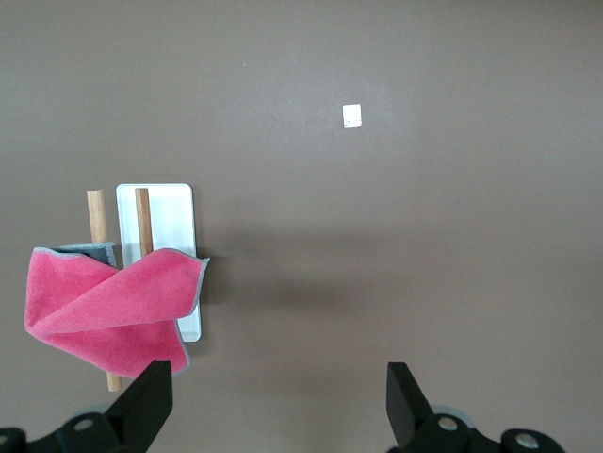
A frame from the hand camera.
what is distance of the tray seen at 169,212 to the camera
Report lengths in millimeters.
Depth: 525 mm.

The cloth seen at 105,311 — depth? Report lengths in millimeters.
Its depth is about 387 mm.

In this picture, how far from the camera is the point at 435,30? Report lengths in millimeters.
Around 491 mm.

Distance from the cloth seen at 105,311 to the tray seen at 169,212? Report lengths in millimeters.
About 178 mm, straight-line.

